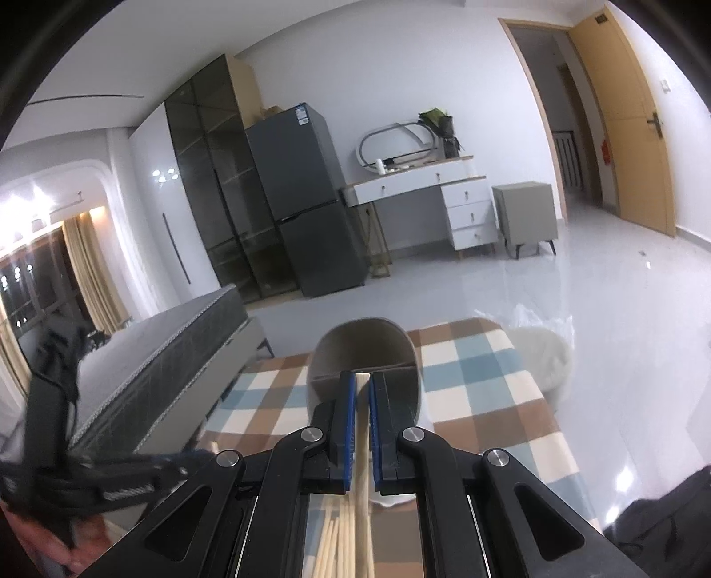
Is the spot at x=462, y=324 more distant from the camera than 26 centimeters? yes
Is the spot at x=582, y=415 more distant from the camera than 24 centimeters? yes
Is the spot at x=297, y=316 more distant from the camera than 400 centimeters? no
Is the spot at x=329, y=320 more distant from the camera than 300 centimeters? no
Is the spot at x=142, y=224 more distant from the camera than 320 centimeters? no
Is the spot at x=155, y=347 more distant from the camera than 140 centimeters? no
